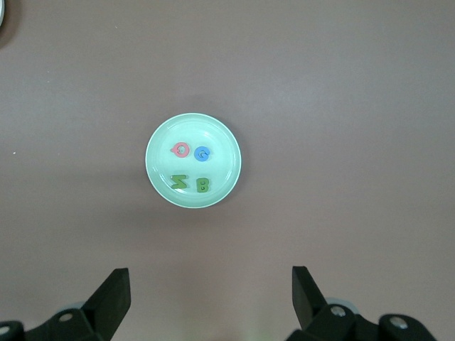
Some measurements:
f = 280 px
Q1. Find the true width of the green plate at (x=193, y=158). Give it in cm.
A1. 19.7

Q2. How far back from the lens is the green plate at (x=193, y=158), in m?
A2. 0.588

